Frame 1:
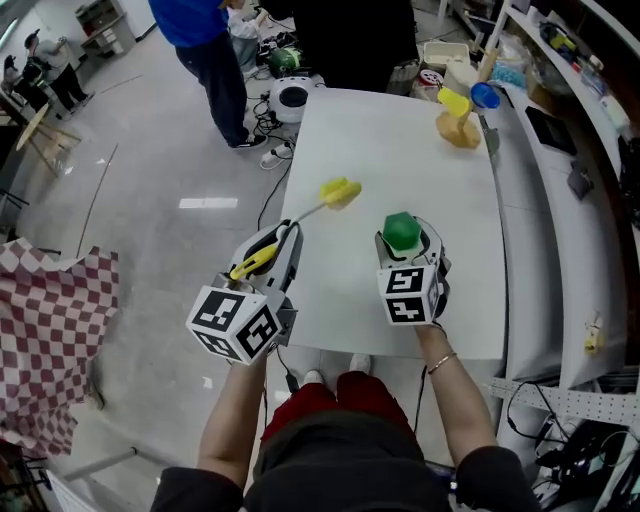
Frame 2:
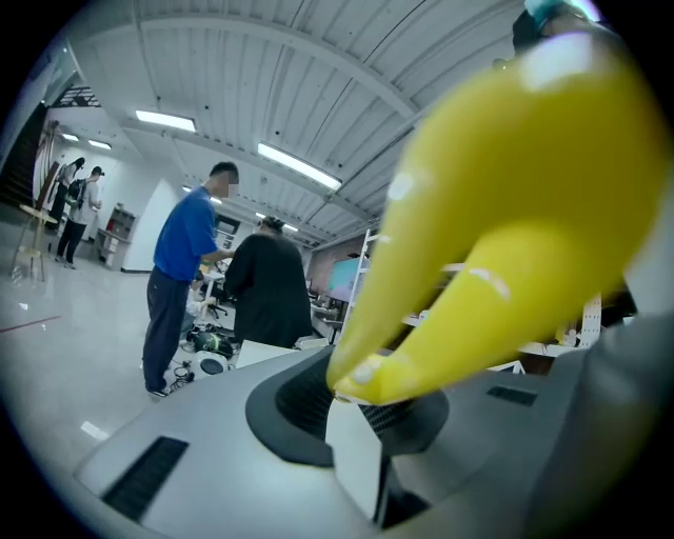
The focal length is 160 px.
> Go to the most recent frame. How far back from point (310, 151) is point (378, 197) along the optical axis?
approximately 0.68m
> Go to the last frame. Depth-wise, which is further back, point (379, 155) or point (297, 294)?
point (379, 155)
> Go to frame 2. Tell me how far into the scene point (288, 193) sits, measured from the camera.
approximately 3.23m
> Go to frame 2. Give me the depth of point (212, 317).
approximately 2.29m
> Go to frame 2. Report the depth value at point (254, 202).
approximately 3.93m
